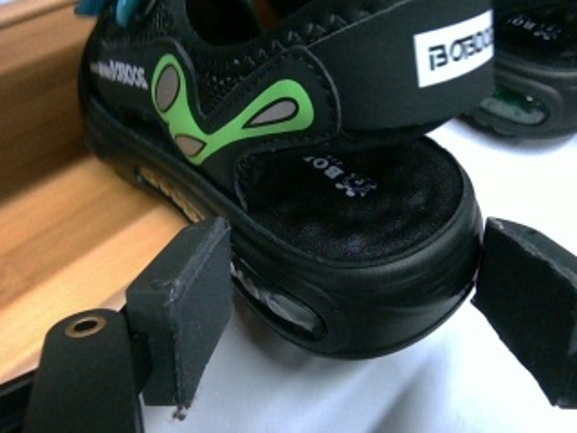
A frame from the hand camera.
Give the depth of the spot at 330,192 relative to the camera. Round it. 0.10 m
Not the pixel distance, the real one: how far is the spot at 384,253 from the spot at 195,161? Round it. 0.05 m
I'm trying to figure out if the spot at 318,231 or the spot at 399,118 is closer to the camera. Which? the spot at 399,118
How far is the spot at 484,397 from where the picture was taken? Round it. 0.11 m
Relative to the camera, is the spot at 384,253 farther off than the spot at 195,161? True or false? false
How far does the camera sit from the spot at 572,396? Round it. 0.06 m
